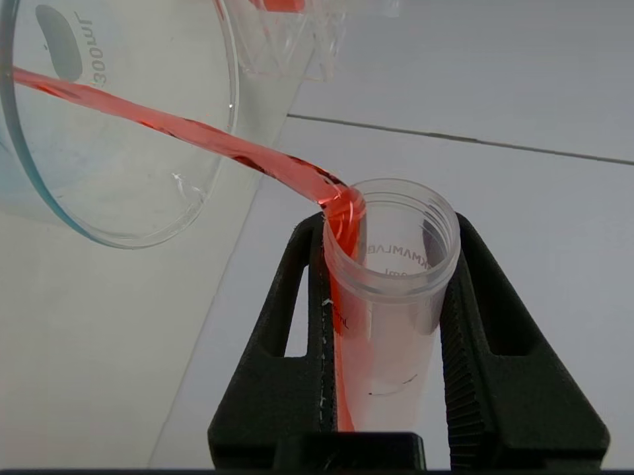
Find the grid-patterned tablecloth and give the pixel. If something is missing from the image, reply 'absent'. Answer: absent
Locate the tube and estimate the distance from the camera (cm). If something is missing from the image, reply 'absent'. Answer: [393, 284], 13.0 cm
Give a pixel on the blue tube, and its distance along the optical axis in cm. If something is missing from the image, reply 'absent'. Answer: absent
